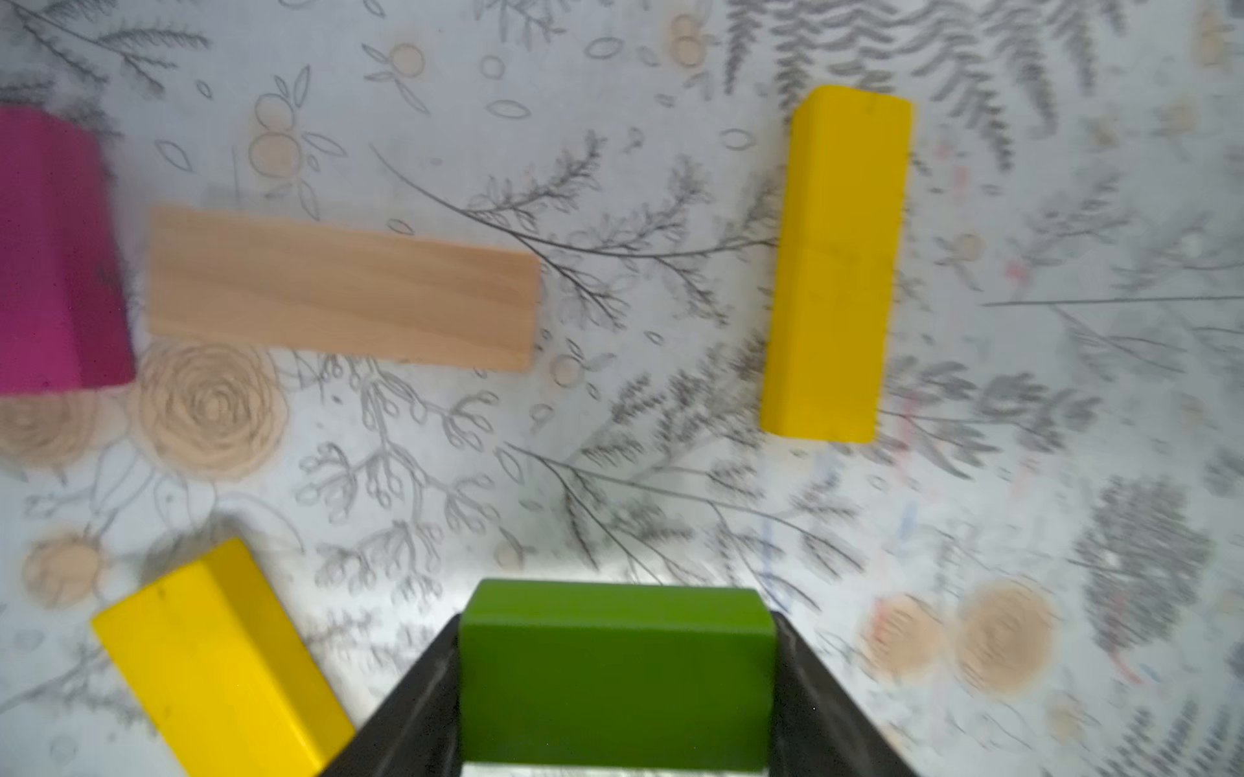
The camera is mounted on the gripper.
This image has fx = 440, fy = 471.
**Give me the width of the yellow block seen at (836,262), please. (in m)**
0.032 metres

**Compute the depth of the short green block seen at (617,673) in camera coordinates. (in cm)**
7.8 centimetres

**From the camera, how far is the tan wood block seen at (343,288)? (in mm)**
107 millimetres

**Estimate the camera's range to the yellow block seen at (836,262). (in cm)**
12.1 centimetres

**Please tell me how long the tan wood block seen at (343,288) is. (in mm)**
91 millimetres

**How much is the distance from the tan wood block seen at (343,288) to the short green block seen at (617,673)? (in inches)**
4.0 inches

